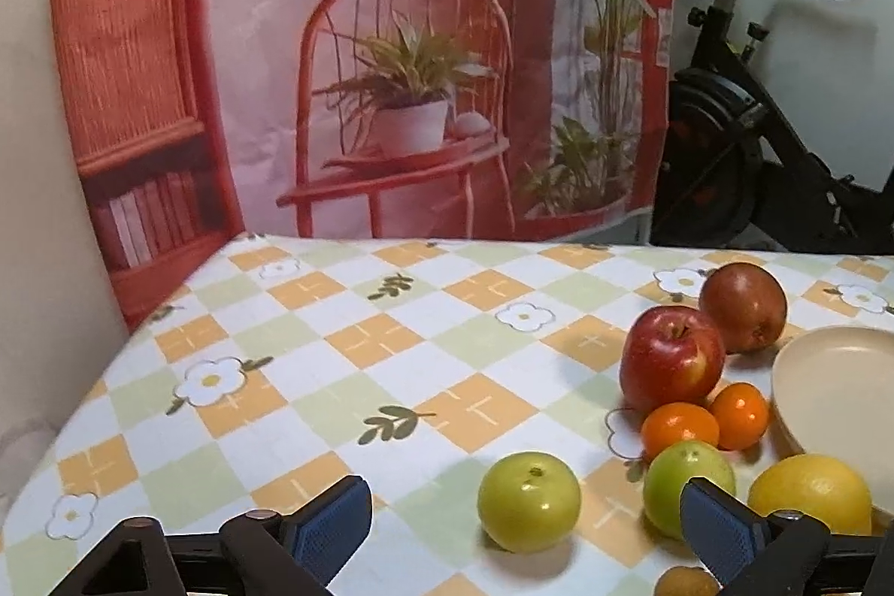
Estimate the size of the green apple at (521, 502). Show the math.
Physical size ≈ 4.5 cm
Edges: (477, 502), (580, 502)
Size in the image = 580 - 477 = 103 px
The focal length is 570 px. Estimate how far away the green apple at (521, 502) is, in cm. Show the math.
Depth = focal length × physical size / size in the image = 570 × 4.5 / 103 = 24.9 cm
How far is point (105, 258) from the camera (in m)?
0.601
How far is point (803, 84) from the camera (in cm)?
129.9
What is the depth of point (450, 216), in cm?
99.8
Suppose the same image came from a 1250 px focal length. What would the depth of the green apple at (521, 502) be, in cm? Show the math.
Depth = focal length × physical size / size in the image = 1250 × 4.5 / 103 = 54.6 cm
